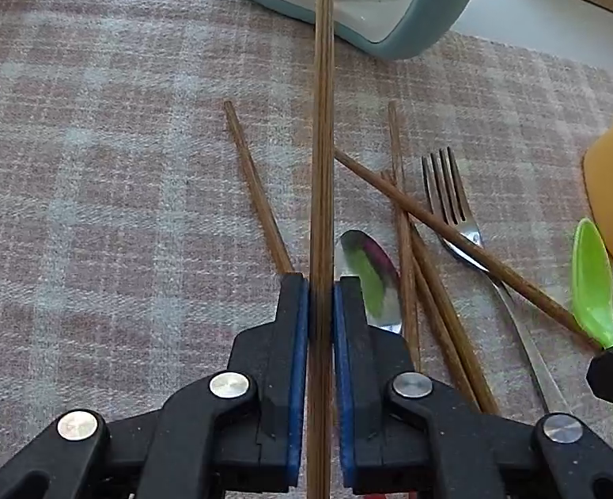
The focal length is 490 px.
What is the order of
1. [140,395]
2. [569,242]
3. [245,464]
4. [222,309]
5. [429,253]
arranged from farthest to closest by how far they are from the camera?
[569,242] > [429,253] > [222,309] > [140,395] > [245,464]

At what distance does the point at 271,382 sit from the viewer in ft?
0.281

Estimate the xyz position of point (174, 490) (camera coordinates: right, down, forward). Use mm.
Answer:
(-18, 35, 61)

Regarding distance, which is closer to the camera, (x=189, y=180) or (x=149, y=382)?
(x=149, y=382)

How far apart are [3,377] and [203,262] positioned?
0.098 m

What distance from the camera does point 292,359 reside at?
9.0 centimetres

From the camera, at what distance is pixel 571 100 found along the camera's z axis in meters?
0.309

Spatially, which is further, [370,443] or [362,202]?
[362,202]

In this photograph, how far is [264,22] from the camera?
0.857 feet

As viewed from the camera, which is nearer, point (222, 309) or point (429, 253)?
point (222, 309)

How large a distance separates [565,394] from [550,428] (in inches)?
7.08

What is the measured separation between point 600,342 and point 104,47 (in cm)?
26.4

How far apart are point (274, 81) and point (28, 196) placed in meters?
0.138

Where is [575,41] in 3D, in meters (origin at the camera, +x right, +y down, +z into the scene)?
(0.236, -0.172, 0.350)

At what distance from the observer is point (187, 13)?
24.9 cm

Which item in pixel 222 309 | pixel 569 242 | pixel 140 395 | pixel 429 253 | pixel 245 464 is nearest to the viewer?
pixel 245 464

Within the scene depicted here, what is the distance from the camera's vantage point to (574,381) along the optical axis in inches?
8.74

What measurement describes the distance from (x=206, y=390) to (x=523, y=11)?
15.72 inches

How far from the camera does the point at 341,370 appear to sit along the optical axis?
0.298 ft

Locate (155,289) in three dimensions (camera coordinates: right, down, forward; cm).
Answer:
(-6.1, 1.7, 19.2)

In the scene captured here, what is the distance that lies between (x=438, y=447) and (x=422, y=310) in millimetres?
152

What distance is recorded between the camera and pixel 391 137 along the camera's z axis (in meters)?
0.250

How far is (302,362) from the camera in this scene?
9.1 cm
